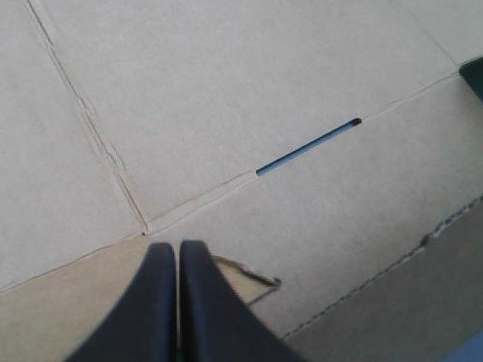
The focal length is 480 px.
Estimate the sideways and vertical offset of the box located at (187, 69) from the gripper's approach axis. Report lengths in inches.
right: 0.3 inches, up: 0.9 inches
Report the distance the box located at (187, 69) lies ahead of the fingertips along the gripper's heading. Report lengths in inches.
roughly 5.8 inches
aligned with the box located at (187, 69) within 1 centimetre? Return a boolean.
false
